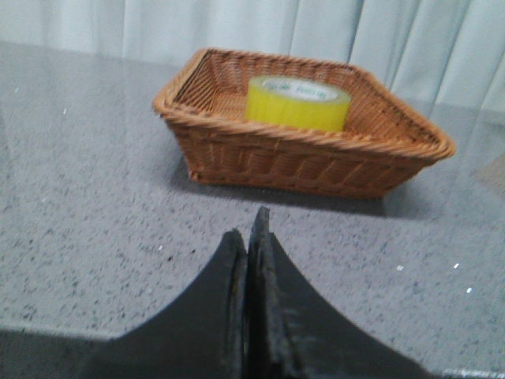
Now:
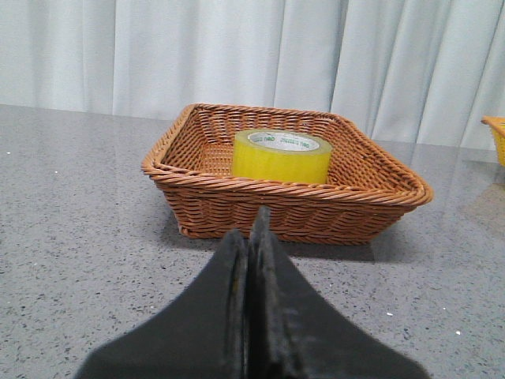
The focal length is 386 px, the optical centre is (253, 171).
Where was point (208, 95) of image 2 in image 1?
[221, 40]
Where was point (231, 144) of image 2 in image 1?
[245, 92]
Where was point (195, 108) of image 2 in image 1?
[208, 52]
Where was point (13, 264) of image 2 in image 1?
[20, 199]
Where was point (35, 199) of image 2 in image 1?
[43, 137]
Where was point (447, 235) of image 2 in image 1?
[463, 195]
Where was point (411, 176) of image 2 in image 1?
[432, 130]
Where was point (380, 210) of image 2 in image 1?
[398, 163]
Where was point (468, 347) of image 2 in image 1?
[479, 304]
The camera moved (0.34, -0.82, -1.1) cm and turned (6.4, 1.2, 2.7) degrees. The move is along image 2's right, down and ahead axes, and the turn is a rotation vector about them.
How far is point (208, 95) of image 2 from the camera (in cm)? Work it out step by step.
Match in image 1: (221, 40)
Lens distortion: small
Without the rotation = (221, 40) rotated by (-6.4, -1.2, -2.7) degrees = (209, 88)
Disparity in y = 88 - 95 = -7 px, too small to triangulate
Estimated depth ≈ 77.0 cm
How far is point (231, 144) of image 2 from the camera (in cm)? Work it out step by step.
Match in image 1: (245, 92)
Lens distortion: small
Without the rotation = (245, 92) rotated by (-6.4, -1.2, -2.7) degrees = (234, 137)
Disparity in y = 137 - 144 = -7 px, too small to triangulate
Estimated depth ≈ 60.2 cm
